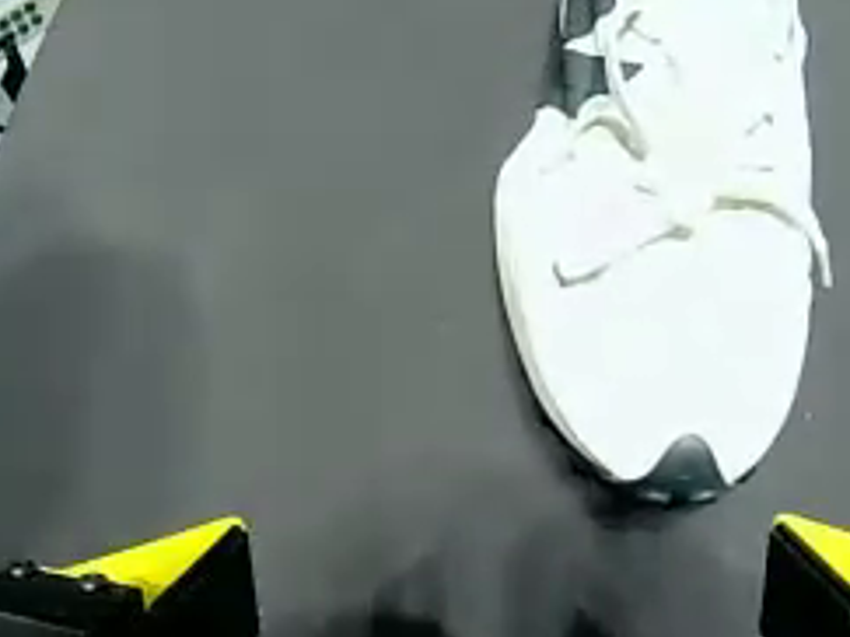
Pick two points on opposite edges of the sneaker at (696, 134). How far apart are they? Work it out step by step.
Physical span ≈ 9.9 cm
Edges: (522, 134), (809, 134)
Span in pixels = 809 − 522 = 287 px
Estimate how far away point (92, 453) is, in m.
0.24
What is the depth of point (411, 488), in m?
0.24
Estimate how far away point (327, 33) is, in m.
0.34
